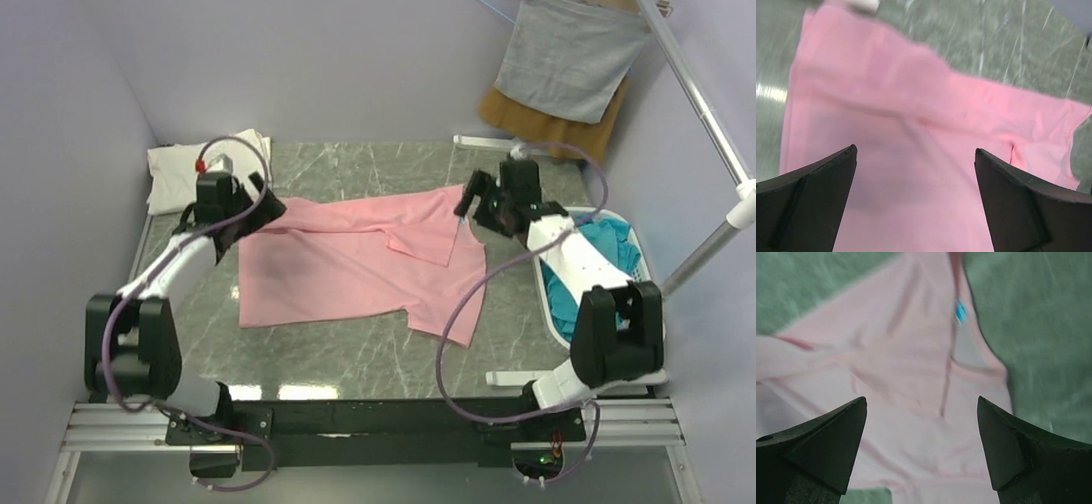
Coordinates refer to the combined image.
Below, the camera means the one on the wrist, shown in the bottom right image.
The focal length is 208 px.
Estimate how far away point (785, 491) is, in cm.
6.9
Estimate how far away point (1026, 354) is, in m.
0.238
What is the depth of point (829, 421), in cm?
9.7
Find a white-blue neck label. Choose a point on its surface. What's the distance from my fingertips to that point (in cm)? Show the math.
Where the fingertips would meet: at (920, 402), depth ≈ 14.9 cm
White-blue neck label: at (959, 311), depth ≈ 26.2 cm
Forward = object depth - fingertip depth = 26.2 - 14.9 = 11.3 cm
Right of the fingertips ≈ 4.6 cm
Down from the fingertips ≈ -10.1 cm
Total distance = √(forward² + right² + down²) = √(11.3² + 4.6² + (-10.1)²) = 15.8 cm
